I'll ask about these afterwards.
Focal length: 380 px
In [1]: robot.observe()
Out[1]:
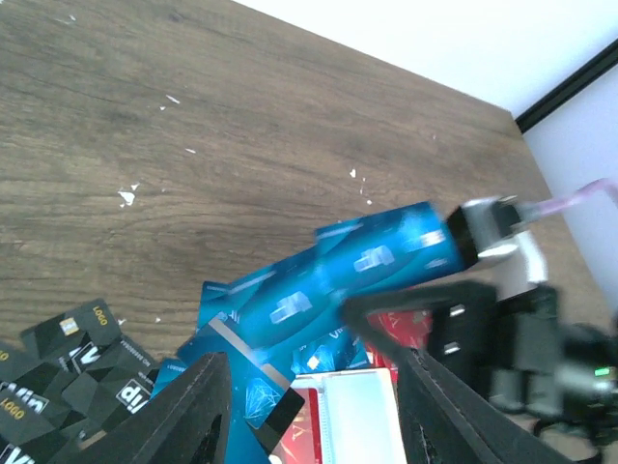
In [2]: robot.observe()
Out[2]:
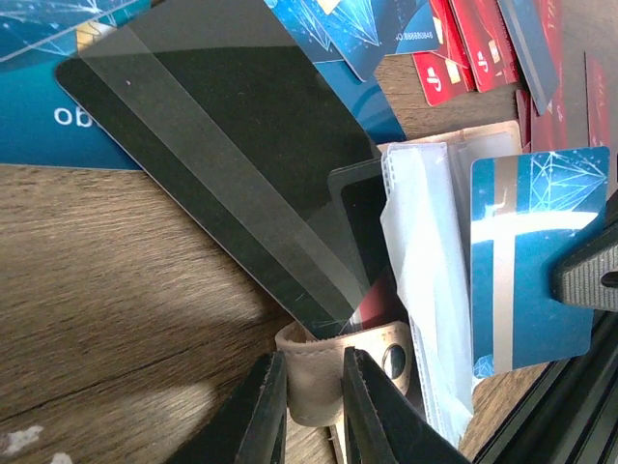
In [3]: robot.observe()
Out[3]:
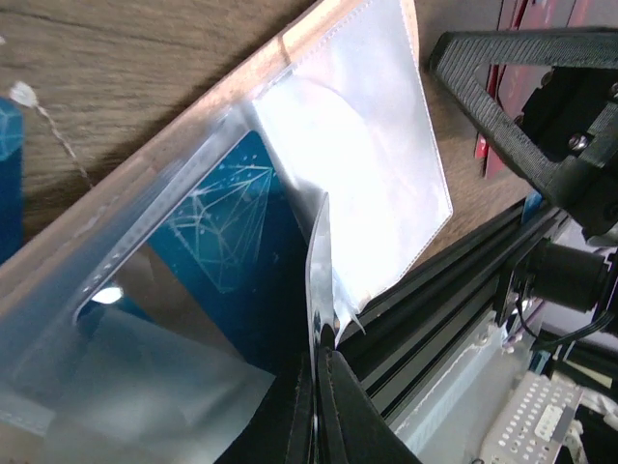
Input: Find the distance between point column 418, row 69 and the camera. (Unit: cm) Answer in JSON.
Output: {"value_cm": 14.8}
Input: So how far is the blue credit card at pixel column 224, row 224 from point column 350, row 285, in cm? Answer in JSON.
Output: {"value_cm": 6.2}
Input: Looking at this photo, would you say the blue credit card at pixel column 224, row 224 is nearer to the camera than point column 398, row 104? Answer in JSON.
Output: {"value": true}
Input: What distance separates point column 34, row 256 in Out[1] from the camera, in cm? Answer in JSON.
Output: {"value_cm": 28.1}
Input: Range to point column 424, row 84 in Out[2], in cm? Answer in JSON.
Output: {"value_cm": 15.4}
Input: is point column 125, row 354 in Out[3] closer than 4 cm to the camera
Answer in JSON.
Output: {"value": false}
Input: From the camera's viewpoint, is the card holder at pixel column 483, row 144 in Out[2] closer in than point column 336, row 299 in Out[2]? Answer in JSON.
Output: {"value": false}
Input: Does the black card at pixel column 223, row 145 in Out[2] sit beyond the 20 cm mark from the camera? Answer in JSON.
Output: {"value": false}
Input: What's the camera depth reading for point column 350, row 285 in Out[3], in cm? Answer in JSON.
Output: {"value_cm": 14.0}
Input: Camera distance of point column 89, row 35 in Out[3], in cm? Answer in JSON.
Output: {"value_cm": 6.4}
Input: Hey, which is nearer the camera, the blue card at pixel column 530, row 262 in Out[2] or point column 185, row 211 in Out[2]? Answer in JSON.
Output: {"value": "point column 185, row 211 in Out[2]"}
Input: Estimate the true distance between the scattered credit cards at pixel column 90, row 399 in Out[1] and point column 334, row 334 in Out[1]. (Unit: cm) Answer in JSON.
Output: {"value_cm": 20.7}
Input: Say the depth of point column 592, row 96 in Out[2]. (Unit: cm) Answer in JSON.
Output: {"value_cm": 30.1}
